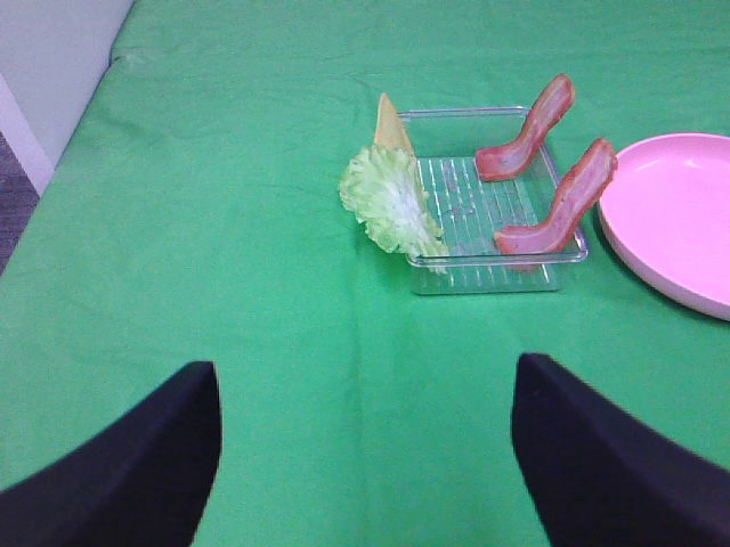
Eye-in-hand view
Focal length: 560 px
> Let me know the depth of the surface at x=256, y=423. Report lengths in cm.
38 centimeters
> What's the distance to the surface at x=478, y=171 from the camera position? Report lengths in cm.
55 centimeters
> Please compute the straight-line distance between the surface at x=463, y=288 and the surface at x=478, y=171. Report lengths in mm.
149 millimeters
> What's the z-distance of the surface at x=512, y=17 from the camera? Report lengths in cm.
77 centimeters
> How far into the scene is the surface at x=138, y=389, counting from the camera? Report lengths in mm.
401 millimeters
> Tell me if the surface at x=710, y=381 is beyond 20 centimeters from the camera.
Yes
